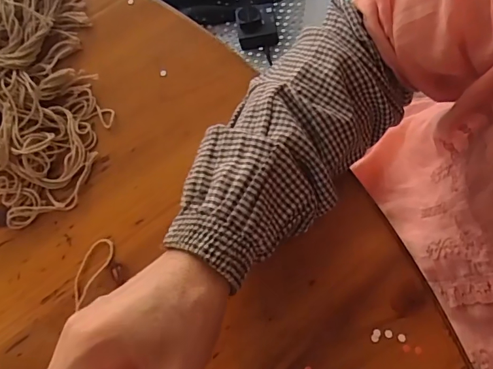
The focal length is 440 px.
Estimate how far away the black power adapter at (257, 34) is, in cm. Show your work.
Edges: (263, 9), (271, 65)
Physical size ≈ 10.5 cm
Size in the image = √((271 - 263)² + (65 - 9)²) = 57 px
Distance = focal length · physical size / size in the image = 440 · 10.5 / 57 = 81.1 cm
